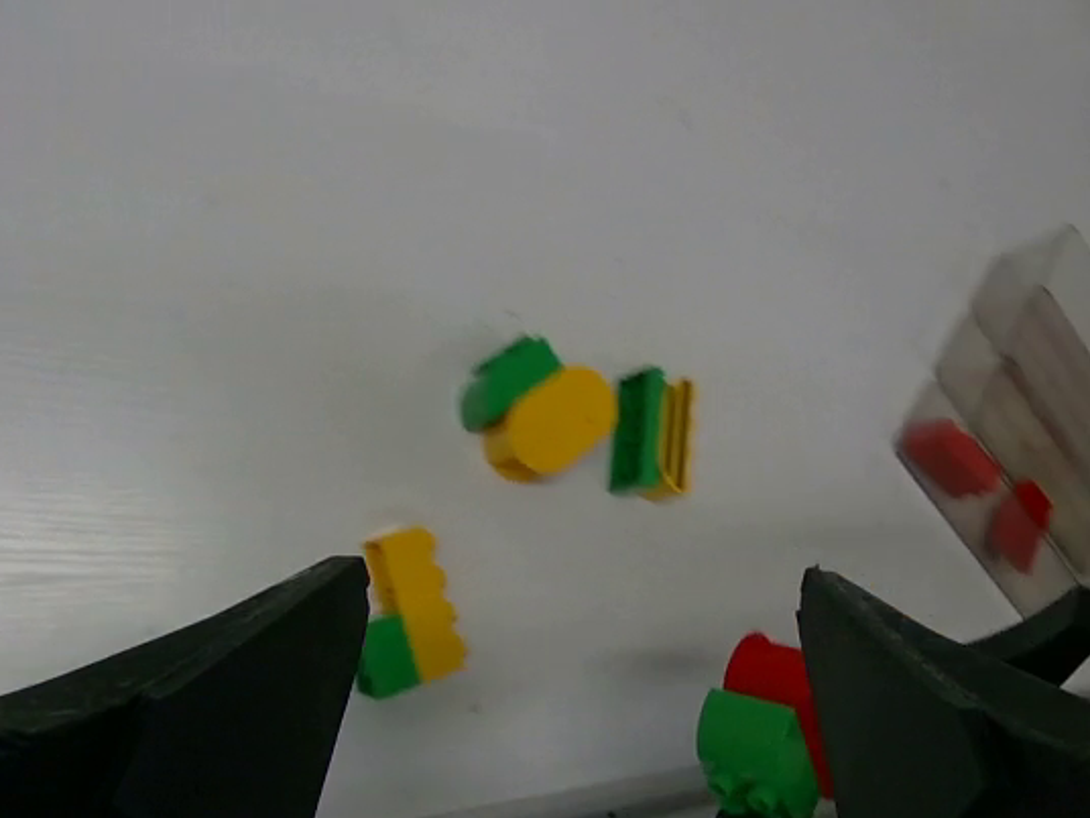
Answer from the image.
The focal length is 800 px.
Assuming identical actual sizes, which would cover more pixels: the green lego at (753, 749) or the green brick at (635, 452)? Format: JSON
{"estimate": "the green lego"}
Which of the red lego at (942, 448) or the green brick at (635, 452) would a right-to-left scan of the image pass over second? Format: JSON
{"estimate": "the green brick"}
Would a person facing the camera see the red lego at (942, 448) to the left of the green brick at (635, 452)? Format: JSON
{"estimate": "yes"}
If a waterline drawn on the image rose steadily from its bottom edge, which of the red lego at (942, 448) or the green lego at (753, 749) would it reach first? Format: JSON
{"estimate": "the green lego"}
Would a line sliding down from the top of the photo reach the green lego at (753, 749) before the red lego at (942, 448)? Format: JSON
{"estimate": "no"}
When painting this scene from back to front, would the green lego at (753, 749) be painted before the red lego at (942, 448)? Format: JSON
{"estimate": "no"}
